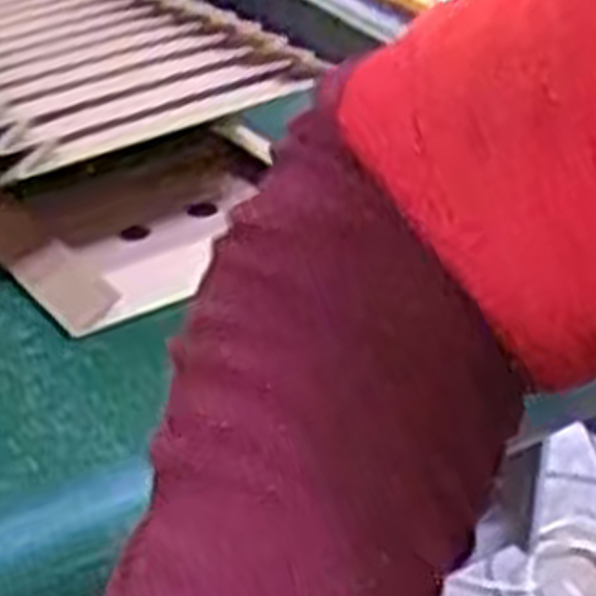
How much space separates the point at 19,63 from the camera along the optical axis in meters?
1.36

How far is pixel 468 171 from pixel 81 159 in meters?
0.86

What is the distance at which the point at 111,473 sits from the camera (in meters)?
0.99

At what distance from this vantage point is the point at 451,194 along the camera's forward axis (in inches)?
13.31

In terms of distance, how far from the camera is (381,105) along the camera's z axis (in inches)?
14.53

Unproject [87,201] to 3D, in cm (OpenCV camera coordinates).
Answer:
(-17.9, -8.2, 119.7)

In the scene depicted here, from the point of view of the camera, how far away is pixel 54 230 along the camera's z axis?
1.18m

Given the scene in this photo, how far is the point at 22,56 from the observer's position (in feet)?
4.51

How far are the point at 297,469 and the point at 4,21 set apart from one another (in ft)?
3.99

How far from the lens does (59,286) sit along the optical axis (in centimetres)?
118.3

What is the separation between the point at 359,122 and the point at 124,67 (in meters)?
0.98

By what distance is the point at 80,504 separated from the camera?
97.5cm

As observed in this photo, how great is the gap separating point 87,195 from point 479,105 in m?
0.88

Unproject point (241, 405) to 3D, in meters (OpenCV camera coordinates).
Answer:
(-0.013, 0.024, 0.323)

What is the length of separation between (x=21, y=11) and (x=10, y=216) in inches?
15.12

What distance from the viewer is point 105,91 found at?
126.8 centimetres

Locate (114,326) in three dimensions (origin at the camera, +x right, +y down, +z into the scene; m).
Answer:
(-0.148, 0.023, 1.140)

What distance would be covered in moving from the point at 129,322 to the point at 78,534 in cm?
22.4
